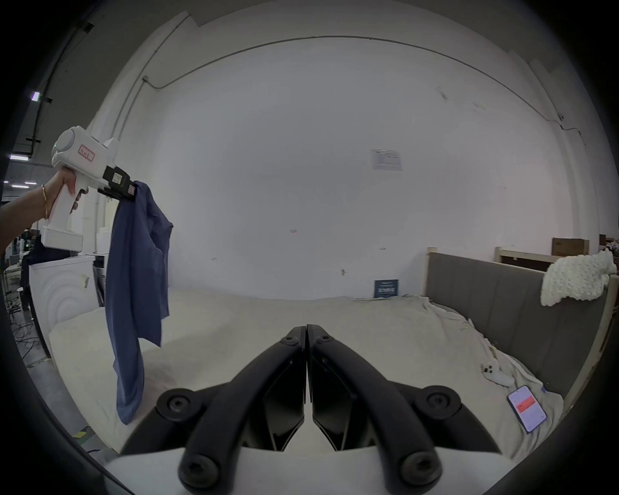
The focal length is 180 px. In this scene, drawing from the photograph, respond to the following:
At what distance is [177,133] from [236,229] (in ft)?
4.26

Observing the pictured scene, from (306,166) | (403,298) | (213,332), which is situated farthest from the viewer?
(306,166)

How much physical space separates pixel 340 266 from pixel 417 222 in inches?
25.14

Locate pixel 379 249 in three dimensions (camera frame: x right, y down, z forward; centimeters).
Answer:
(47.1, 0.9, 118.4)

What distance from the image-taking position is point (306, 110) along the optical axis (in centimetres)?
116.6

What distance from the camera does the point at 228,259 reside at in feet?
4.26

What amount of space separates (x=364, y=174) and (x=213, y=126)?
1363 millimetres

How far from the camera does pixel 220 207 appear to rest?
1.28 meters

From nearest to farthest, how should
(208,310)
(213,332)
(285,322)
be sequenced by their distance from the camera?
(213,332)
(285,322)
(208,310)

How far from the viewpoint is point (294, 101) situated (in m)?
1.17

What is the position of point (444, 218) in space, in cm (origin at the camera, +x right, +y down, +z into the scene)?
(99.4, -21.5, 111.4)

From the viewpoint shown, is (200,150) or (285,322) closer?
(285,322)

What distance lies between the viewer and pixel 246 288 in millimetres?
1291

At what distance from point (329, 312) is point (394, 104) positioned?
1631 mm

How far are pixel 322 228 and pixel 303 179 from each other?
0.36m

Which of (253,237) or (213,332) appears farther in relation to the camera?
(253,237)

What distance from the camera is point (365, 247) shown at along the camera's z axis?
1.19 metres

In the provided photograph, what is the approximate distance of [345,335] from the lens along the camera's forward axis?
689 millimetres

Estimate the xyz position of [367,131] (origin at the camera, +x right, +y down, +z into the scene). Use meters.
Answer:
(0.426, -0.858, 1.135)

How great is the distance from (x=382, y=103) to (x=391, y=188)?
2.436ft

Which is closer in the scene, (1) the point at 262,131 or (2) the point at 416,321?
(2) the point at 416,321

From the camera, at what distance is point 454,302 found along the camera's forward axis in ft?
2.30

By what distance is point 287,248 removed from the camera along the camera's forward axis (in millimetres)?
1246
